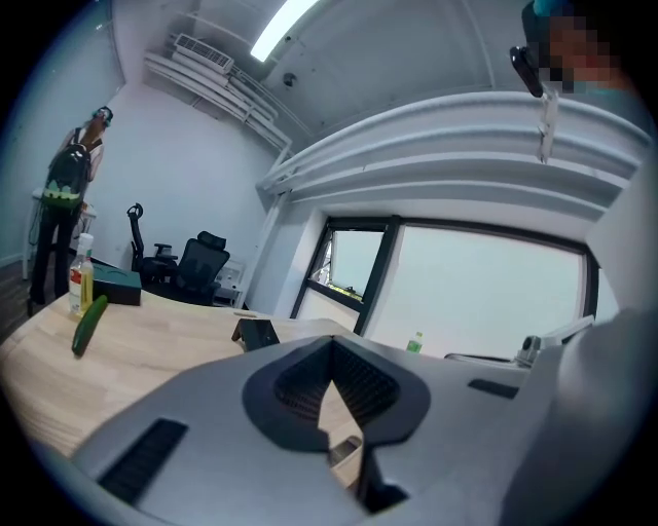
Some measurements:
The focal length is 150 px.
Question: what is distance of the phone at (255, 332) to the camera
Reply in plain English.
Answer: That's 1.4 feet.

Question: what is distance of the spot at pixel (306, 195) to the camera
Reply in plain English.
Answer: That's 6.6 feet.

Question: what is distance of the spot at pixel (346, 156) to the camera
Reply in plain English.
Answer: That's 3.6 feet.

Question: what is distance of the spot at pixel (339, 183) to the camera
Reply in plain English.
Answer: That's 5.1 feet.

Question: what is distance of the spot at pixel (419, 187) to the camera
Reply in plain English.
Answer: That's 3.2 feet.

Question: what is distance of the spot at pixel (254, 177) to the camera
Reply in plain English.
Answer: That's 7.0 feet.

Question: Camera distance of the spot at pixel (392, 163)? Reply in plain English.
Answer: The spot at pixel (392, 163) sits about 3.4 feet away.

